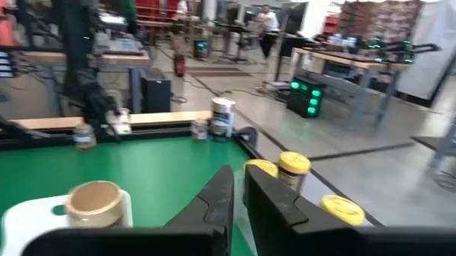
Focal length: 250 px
<question>How far is the yellow-capped jar @ 294,162 laterally from where the fingertips are in inches?</question>
<answer>About 4.7 inches to the right, I think.</answer>
<question>how far in front of the tool tip is the yellow-capped jar @ 294,162, along the approach
Answer in inches.</question>
<answer>10.0 inches in the pointing direction.</answer>
